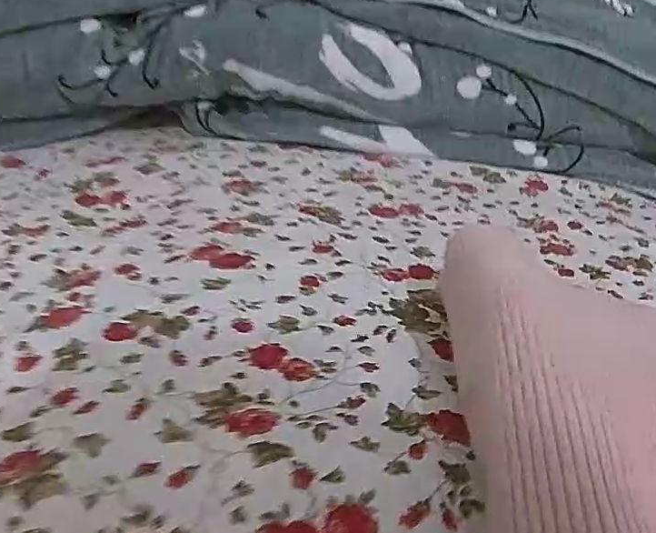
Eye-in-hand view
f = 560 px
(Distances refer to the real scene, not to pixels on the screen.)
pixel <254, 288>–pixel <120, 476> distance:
14.0 cm
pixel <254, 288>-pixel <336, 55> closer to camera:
pixel <254, 288>
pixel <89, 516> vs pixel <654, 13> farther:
pixel <654, 13>
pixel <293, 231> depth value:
37.4 cm
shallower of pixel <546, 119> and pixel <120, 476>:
pixel <120, 476>
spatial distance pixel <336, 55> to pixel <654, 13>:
54.3 cm
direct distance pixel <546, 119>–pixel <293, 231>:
28.3 cm
